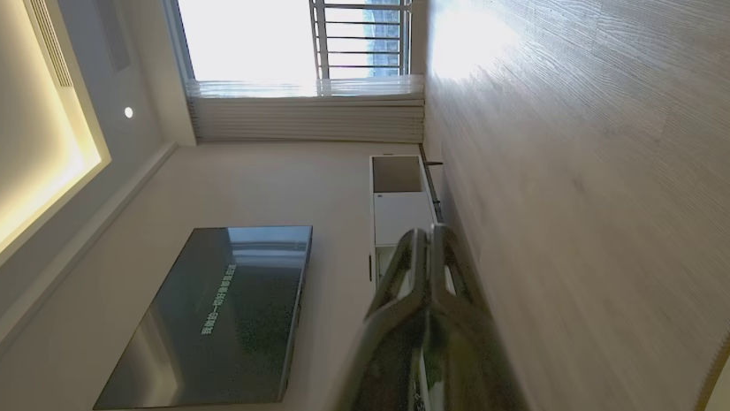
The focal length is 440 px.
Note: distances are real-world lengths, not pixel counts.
As the crow flies, the point at (125,98) to the point at (318,259) is 7 ft.
In terms of distance to the camera, between the point at (475,187) and the point at (171,275) the larger belongs to the point at (171,275).
The point at (535,107) sits 4 ft from the camera.
The estimated depth of the point at (247,357) from the camera is 6 ft.
Seen from the camera, the point at (318,259) lies at a depth of 8 ft.
When the point at (588,402) and the point at (125,98) are compared by distance to the camera, the closer is the point at (588,402).
